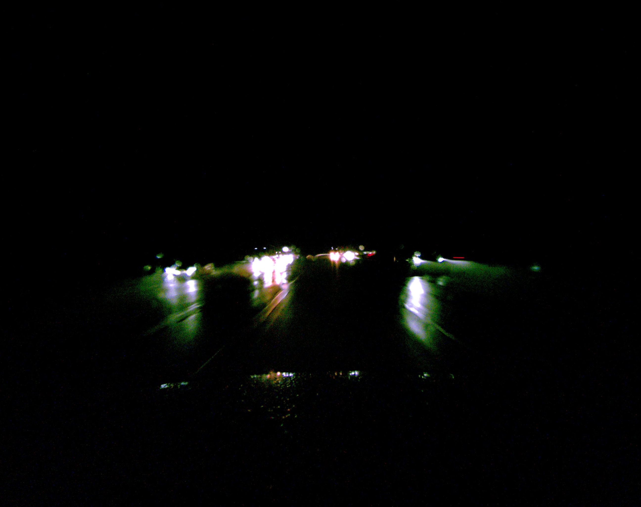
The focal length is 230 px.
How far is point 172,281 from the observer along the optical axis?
16766 millimetres

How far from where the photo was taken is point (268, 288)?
11094mm

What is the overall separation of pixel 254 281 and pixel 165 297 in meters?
4.95

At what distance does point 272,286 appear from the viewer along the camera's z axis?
12.0 m

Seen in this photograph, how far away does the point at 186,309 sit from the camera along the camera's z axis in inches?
285

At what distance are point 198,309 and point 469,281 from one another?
1246cm

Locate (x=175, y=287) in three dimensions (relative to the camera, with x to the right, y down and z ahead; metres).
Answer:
(-8.45, 1.81, 13.04)

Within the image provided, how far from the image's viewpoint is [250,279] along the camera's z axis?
15.3 meters

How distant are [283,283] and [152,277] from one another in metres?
15.2

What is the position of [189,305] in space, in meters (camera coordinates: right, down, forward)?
(-4.57, 1.71, 7.79)

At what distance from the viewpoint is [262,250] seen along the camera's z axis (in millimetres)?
47860

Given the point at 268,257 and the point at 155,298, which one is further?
the point at 268,257

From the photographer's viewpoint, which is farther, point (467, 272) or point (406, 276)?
point (467, 272)

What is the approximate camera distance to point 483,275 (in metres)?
14.3

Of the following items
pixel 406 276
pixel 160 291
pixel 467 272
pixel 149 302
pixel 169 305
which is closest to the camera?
pixel 169 305

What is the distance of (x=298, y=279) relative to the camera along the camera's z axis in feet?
49.4

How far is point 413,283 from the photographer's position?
468 inches

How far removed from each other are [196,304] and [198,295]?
7.51 ft

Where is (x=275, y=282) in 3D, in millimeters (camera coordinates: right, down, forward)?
(-2799, 1571, 13534)

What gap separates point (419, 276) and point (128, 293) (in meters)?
16.8

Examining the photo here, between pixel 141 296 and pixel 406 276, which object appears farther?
pixel 406 276

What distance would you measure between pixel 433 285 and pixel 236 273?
18.0 metres

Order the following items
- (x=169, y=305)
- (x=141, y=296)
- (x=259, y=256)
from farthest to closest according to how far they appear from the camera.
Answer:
(x=259, y=256)
(x=141, y=296)
(x=169, y=305)
